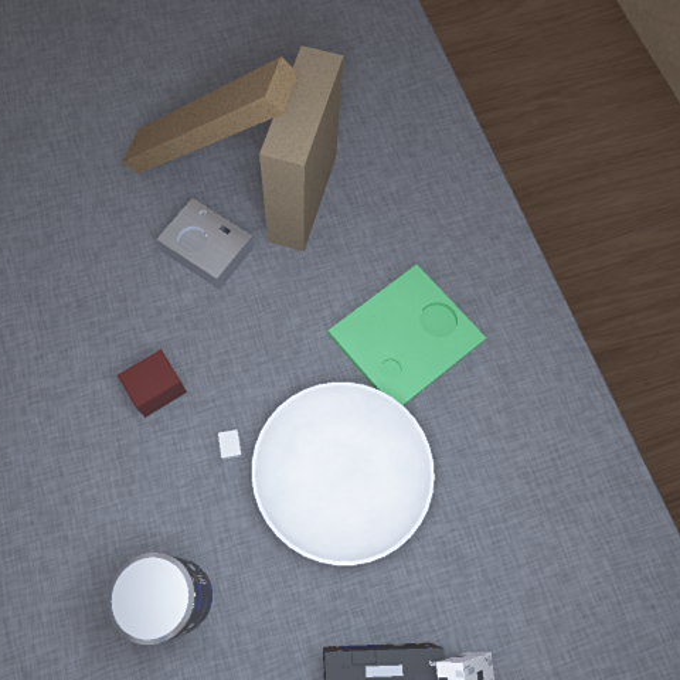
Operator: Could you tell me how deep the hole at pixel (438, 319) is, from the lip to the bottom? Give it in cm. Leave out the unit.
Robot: 0.7
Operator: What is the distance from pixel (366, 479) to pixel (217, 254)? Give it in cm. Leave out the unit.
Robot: 27.8
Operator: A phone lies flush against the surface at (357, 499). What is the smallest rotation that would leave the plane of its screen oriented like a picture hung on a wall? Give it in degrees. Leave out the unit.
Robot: 90
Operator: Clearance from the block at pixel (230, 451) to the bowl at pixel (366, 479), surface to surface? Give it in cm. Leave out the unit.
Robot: 2.8
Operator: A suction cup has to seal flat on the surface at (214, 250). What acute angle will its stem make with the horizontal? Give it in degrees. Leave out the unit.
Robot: 89
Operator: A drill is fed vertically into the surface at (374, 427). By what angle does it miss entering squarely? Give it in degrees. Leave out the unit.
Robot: 37
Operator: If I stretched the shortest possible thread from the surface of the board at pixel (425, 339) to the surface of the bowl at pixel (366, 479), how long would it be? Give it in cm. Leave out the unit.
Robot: 1.9
